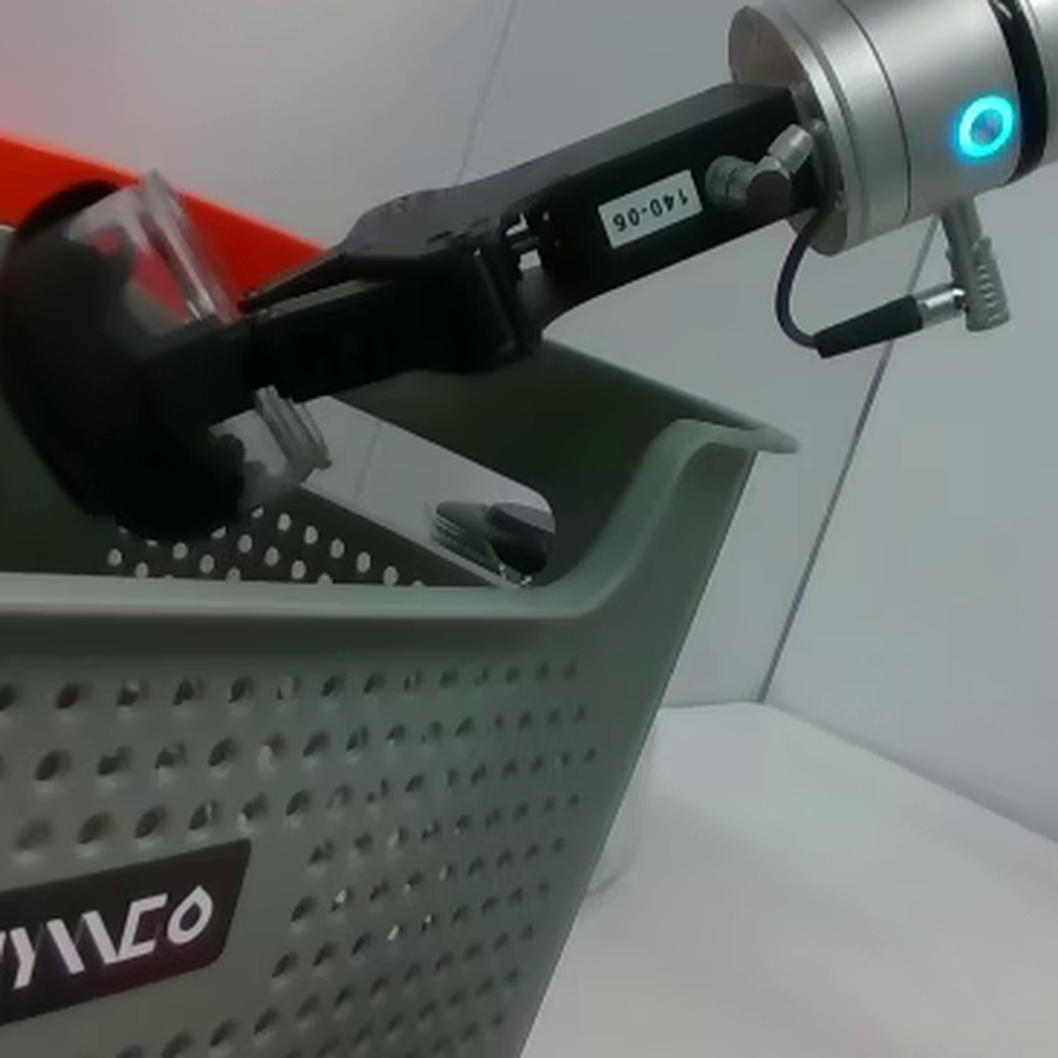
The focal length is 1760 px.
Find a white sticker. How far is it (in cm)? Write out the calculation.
Pixel: (660, 206)
Edges: (606, 228), (694, 191)
Span in pixels = √((694 - 606)² + (228 - 191)²) = 95 px
Real span ≈ 2.2 cm
Depth = focal length × real span / span in pixels = 1760 × 2.2 / 95 = 40.8 cm
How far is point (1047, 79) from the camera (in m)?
0.402
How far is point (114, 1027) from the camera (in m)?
0.267
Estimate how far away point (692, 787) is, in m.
0.799
